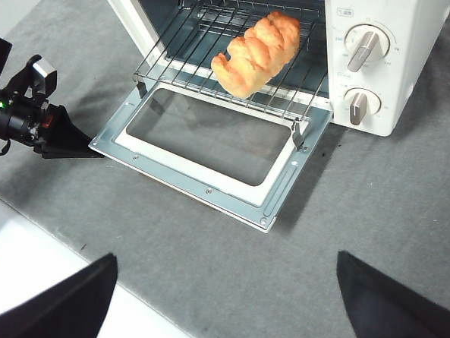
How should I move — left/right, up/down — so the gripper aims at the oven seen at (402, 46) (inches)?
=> right 5.4 inches, up 2.9 inches
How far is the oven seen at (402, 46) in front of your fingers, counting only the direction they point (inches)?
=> about 7.4 inches
